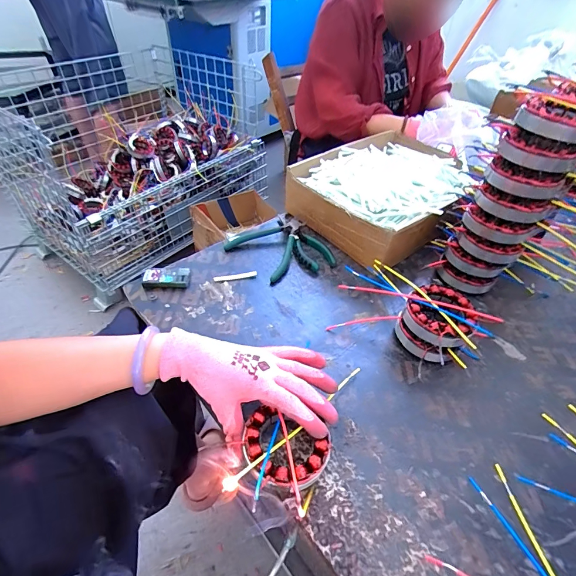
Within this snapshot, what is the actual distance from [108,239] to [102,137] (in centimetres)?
66.3

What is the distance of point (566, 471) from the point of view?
1.241 feet

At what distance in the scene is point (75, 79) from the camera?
55.08 inches

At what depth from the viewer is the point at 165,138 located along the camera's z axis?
131.3 cm

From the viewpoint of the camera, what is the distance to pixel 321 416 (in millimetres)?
359

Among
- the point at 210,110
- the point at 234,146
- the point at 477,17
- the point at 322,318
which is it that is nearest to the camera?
the point at 322,318

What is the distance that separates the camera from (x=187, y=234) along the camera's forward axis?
1291 millimetres

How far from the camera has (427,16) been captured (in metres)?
0.89

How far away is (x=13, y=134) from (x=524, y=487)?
4.982 ft

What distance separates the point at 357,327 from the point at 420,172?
1.124 feet

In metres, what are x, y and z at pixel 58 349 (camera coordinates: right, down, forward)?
(-0.225, 0.060, 0.337)

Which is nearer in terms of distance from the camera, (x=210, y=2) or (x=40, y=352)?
(x=40, y=352)

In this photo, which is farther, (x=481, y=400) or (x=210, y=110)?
(x=210, y=110)

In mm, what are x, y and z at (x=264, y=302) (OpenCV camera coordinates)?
(-35, 22, 521)

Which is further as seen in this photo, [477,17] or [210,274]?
[477,17]

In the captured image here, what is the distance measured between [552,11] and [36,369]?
2089mm

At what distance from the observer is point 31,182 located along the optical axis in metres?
1.15

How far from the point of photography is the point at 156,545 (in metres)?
0.76

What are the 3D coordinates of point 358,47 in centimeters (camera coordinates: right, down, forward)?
(16.7, -57.3, 84.3)

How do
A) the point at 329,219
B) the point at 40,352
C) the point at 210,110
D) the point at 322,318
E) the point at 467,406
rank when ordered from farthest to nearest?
the point at 210,110, the point at 329,219, the point at 322,318, the point at 467,406, the point at 40,352

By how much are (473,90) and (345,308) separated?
4.169 ft

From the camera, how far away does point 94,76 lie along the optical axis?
1.38 metres

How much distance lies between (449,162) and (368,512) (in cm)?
63.7
